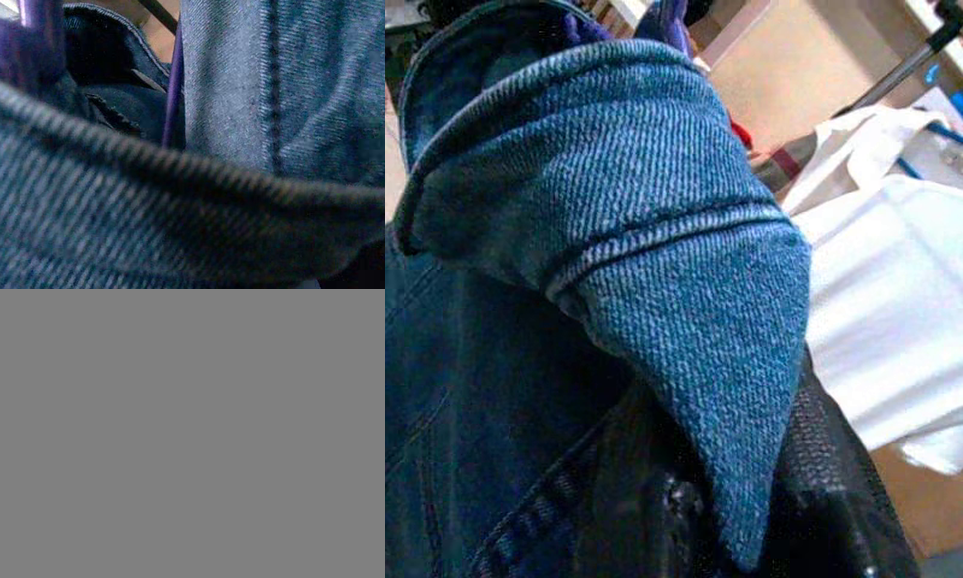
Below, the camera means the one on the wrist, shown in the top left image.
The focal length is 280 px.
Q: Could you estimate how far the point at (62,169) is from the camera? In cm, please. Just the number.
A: 6.9
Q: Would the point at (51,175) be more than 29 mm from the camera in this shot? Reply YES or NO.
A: YES
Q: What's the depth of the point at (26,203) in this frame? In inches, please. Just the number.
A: 2.6
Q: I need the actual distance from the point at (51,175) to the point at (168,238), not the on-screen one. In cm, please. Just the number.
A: 3.5
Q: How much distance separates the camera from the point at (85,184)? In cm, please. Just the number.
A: 7.1
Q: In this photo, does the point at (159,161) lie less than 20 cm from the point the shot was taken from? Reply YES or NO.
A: YES
